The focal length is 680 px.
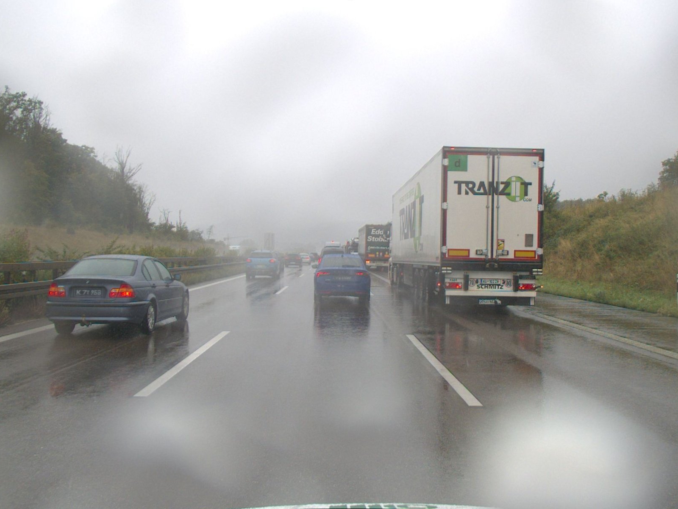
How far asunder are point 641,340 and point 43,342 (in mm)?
10433

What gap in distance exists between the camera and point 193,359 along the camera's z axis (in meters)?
9.78

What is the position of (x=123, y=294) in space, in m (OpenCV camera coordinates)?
(-3.65, 0.65, 11.64)

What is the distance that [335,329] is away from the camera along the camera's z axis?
2020 centimetres

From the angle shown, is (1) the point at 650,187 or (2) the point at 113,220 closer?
(2) the point at 113,220

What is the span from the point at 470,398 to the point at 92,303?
6987 mm

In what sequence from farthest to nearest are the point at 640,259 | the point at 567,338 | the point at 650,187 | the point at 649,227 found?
the point at 650,187 > the point at 649,227 > the point at 640,259 > the point at 567,338

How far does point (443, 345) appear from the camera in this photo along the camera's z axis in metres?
16.9

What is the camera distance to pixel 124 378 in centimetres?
1151

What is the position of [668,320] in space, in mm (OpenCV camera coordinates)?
(8820, 1686, 18219)

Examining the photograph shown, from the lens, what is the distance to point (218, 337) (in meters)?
12.3

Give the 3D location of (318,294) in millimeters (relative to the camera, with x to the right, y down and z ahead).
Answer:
(-611, 1116, 20289)

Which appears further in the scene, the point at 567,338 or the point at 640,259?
the point at 640,259

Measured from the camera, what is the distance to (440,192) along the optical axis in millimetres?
17072

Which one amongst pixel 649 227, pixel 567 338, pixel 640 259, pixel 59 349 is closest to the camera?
pixel 59 349

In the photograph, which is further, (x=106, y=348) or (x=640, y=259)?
(x=640, y=259)

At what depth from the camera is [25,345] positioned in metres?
11.2

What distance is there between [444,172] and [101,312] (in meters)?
9.04

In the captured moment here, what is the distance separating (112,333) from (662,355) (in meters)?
8.89

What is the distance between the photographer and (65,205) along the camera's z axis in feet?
37.6

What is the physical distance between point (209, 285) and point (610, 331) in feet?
68.7

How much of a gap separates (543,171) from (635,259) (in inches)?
595

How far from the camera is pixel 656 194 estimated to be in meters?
37.6
